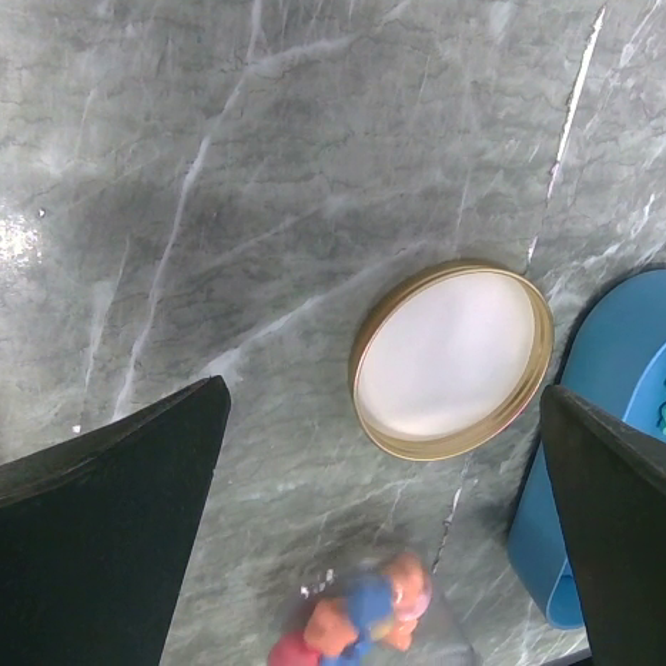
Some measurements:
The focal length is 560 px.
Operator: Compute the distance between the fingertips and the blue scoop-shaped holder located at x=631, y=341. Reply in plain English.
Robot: Right now, the blue scoop-shaped holder is 4.6 inches from the gripper tips.
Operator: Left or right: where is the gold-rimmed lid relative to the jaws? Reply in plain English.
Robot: To center on the gold-rimmed lid, the arm must translate right.
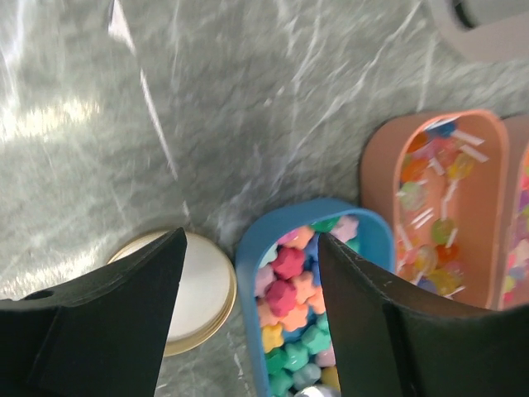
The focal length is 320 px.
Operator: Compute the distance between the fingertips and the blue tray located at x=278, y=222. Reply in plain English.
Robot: Right now, the blue tray is 2.0 inches from the gripper tips.
